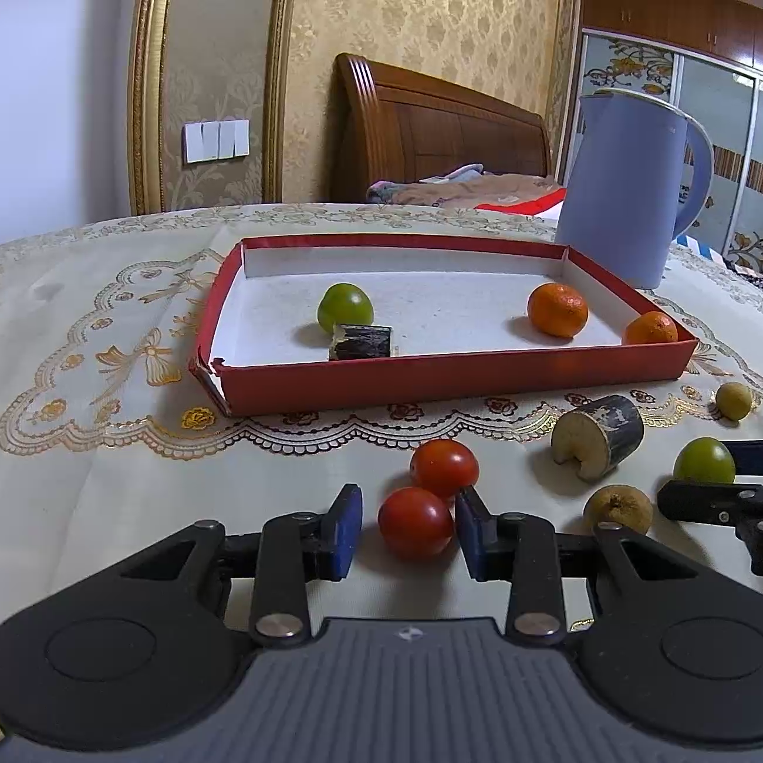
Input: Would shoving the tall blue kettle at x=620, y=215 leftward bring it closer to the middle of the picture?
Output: Yes.
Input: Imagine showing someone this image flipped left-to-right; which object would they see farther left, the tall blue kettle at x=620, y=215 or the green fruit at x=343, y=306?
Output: The tall blue kettle.
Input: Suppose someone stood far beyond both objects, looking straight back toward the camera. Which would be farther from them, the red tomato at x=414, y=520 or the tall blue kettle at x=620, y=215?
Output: The red tomato.
